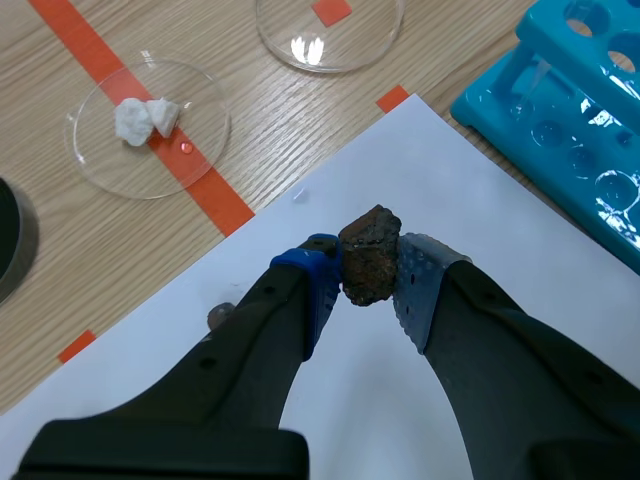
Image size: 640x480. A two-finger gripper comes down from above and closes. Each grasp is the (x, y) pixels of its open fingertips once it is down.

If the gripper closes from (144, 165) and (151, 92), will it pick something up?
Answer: Yes

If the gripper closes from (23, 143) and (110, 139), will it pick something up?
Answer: No

